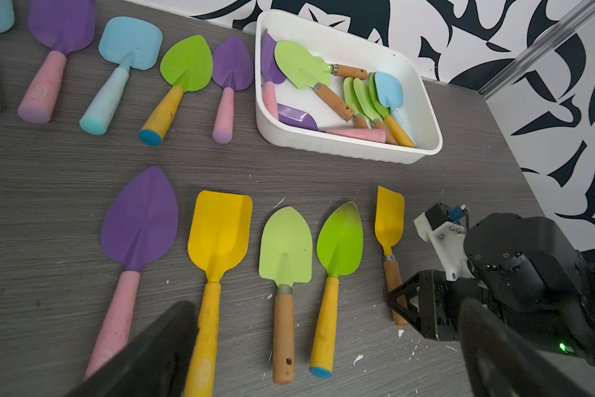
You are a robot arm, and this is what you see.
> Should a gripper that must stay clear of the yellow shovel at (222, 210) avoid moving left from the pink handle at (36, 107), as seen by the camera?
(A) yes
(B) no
B
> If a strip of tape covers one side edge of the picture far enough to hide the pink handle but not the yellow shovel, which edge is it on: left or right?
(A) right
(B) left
B
